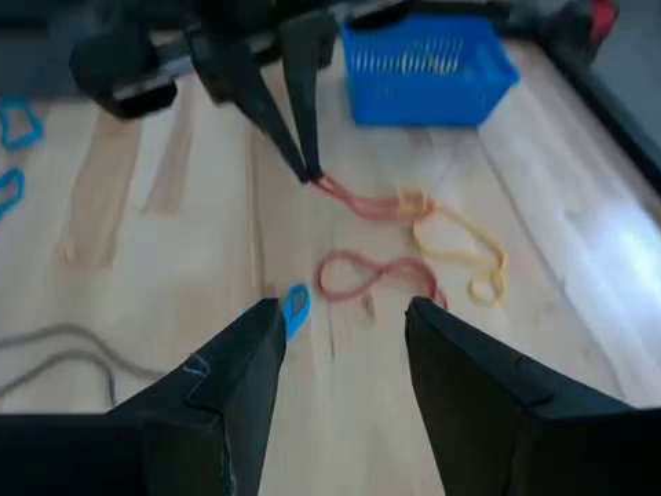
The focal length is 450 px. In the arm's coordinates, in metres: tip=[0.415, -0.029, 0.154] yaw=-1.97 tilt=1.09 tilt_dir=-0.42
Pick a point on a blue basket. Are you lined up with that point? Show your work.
Blue basket: at (408, 62)
Going straight down, the gripper lands at: (313, 489)
Offset right in the image ≈ 0.099 m
Offset up in the image ≈ 0.403 m
Image right, in the arm's axes = (cos(yaw), sin(yaw)) = (cos(-1.97), sin(-1.97)) = (-0.389, -0.921)
Image up, in the arm's axes = (-sin(yaw), cos(yaw)) = (0.921, -0.389)
Move = offset right × image right + offset up × image up = 0.099 × (-0.389, -0.921) + 0.403 × (0.921, -0.389) = (0.333, -0.248) m
Goal = tip + move = (0.415, -0.029) + (0.333, -0.248) = (0.748, -0.277) m
Distance to move = √(0.333² + (-0.248)²) = 0.415 m
Lined up (within 0.02 m)? 0.415 ≥ 0.02, so no
